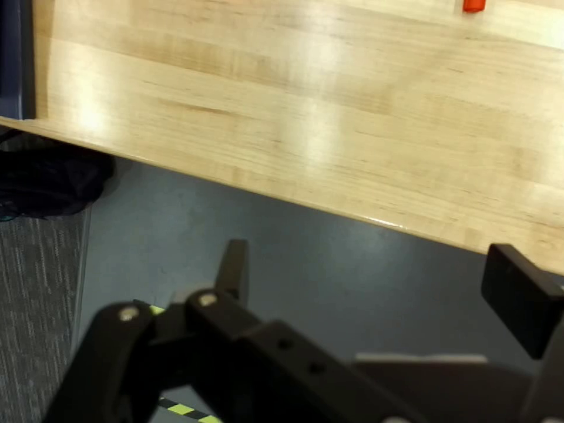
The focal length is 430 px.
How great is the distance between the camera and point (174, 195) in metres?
1.550

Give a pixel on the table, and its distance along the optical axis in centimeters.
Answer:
[266,111], 39.3 centimeters

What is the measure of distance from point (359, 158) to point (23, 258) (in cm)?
177.3

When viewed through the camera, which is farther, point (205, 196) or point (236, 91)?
point (205, 196)

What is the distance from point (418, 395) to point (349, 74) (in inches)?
12.84

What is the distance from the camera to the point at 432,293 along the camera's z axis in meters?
1.422

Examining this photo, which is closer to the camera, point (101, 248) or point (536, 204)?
point (536, 204)

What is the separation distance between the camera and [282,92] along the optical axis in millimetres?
386

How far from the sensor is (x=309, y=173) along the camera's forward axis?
40.0 centimetres

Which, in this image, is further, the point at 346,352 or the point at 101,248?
the point at 101,248

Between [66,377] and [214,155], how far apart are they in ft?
1.127

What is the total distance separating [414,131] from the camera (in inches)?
14.57

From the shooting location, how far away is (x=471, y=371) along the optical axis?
0.091 m

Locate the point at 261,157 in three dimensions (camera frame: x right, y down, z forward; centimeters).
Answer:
(-2.0, -5.1, 40.7)

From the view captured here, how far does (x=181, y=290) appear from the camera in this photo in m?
1.624

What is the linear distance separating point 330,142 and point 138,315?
30.8 centimetres

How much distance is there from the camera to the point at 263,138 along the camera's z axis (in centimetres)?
40.1

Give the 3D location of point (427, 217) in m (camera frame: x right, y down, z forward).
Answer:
(0.132, 0.006, 0.388)
